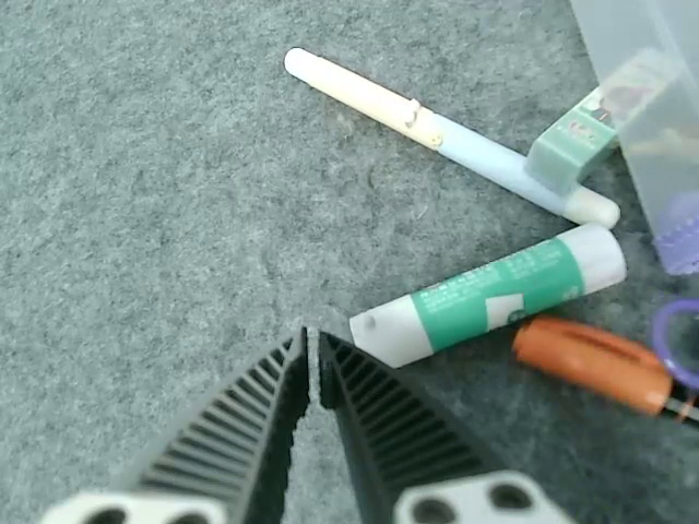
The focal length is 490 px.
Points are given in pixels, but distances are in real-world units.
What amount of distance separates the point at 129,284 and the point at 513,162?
15.5cm

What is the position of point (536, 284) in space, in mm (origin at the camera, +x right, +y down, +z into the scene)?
(56, 6, 146)

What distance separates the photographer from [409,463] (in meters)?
0.08

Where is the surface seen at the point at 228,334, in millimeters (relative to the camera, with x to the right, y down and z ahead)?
(-44, 27, 183)

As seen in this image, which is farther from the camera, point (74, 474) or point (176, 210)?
point (176, 210)

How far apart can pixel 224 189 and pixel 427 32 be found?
10.8 centimetres

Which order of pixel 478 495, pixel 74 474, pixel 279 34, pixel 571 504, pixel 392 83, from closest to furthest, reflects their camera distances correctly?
pixel 478 495
pixel 571 504
pixel 74 474
pixel 392 83
pixel 279 34

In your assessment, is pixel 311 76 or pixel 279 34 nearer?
pixel 311 76

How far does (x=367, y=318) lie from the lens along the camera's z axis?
6.17 inches

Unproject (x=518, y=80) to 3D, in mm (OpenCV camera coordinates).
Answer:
(66, -71, 191)

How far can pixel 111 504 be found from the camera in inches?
2.76

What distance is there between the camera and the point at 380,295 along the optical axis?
0.573 feet

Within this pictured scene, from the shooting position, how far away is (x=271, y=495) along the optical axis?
8.8 cm

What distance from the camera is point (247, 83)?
22.3cm

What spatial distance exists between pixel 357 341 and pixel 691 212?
3.74 inches

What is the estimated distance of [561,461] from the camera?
0.474ft

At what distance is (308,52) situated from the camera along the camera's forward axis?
221 mm

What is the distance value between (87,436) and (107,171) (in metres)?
0.11

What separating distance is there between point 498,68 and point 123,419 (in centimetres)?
19.5

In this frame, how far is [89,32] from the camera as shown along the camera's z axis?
0.856 ft

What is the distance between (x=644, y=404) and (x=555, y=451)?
0.092 feet

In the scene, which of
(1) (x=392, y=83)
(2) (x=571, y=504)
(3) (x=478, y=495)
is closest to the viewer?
(3) (x=478, y=495)

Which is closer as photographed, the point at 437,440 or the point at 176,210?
the point at 437,440
